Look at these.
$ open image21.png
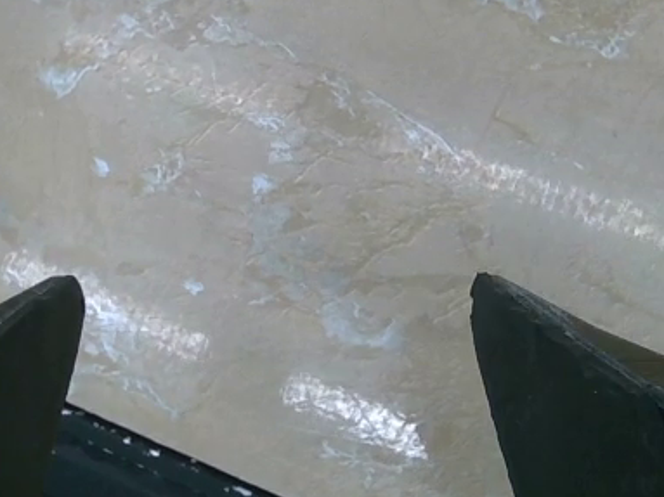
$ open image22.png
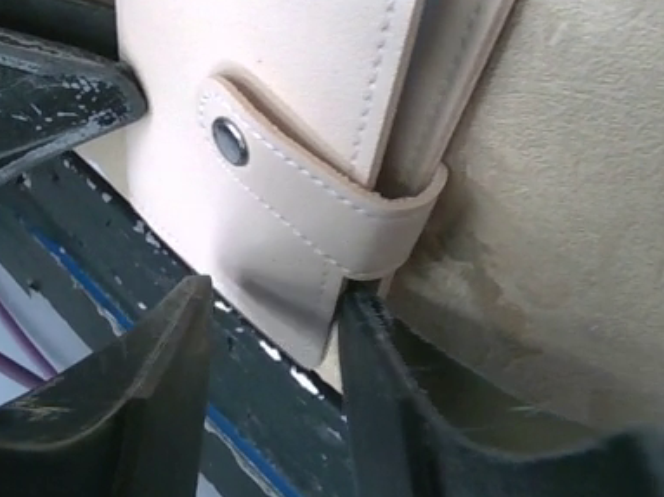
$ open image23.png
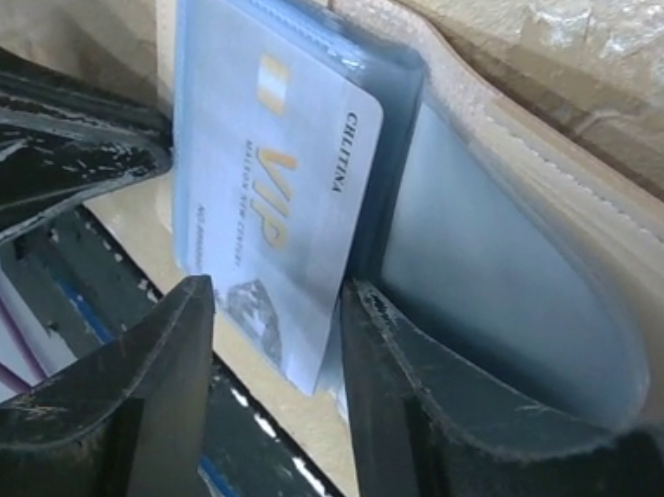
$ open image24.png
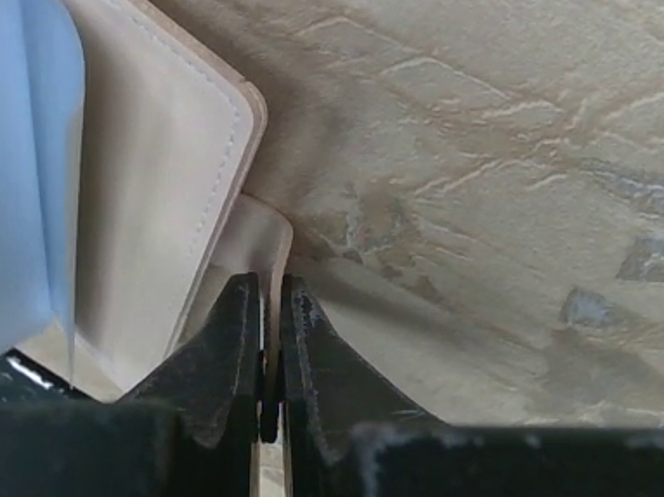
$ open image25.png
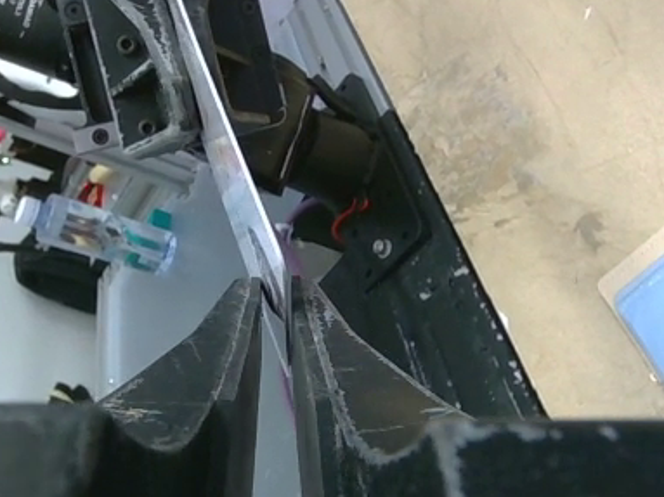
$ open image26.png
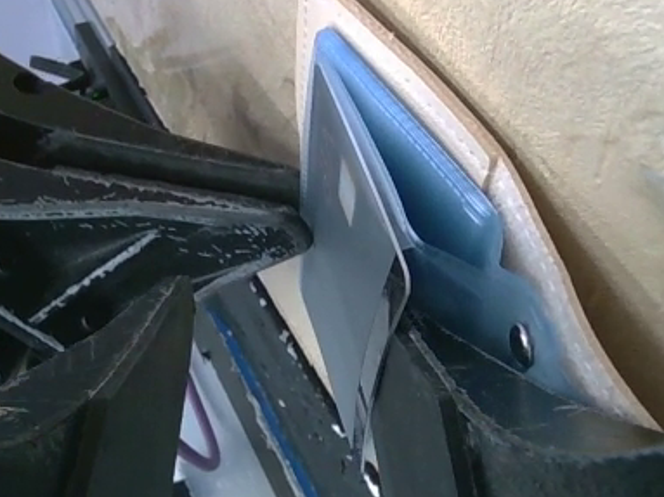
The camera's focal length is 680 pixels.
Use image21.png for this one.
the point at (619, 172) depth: 268 millimetres
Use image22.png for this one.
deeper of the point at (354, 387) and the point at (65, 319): the point at (65, 319)
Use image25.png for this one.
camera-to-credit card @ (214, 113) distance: 170 millimetres
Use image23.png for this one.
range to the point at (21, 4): 243 millimetres
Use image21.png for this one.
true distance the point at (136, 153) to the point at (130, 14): 64 millimetres
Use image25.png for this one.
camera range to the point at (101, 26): 224 millimetres
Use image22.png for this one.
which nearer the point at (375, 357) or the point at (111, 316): the point at (375, 357)
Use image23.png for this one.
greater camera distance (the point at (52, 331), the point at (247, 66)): the point at (52, 331)
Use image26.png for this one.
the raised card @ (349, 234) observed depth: 142 millimetres
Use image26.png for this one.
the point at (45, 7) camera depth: 590 millimetres
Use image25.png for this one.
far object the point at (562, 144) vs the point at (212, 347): the point at (562, 144)
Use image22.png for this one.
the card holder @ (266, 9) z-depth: 103 millimetres
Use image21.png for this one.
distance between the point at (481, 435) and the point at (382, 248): 83 millimetres
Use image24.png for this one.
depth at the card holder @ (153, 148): 129 millimetres
